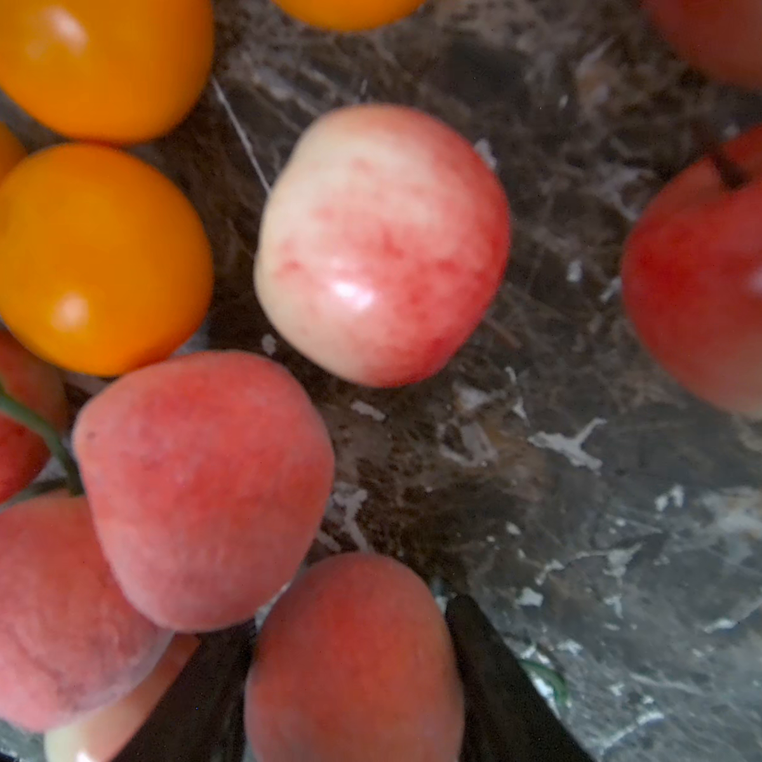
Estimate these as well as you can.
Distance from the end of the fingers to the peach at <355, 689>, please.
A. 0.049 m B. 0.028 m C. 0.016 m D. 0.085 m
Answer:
B.
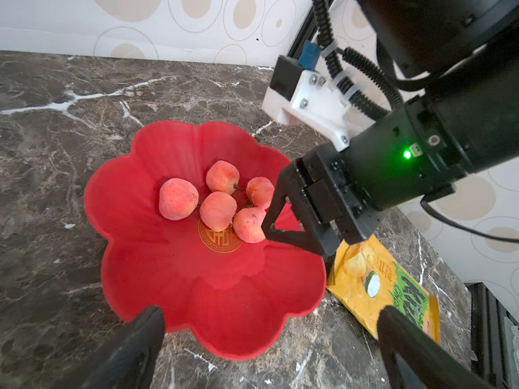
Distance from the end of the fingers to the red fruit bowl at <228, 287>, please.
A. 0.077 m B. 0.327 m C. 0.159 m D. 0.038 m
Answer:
C.
